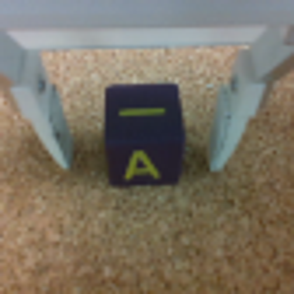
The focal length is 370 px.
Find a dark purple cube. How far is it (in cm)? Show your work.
Location: (141, 131)
Opposite edges: (106, 134), (183, 134)
Span in pixels = 183 - 106 = 77 px
Real span ≈ 3.4 cm
Distance from the camera = focal length × real span / span in pixels = 370 × 3.4 / 77 = 16.3 cm
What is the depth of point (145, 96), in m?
0.160
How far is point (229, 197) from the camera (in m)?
0.178
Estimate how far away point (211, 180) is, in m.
0.184
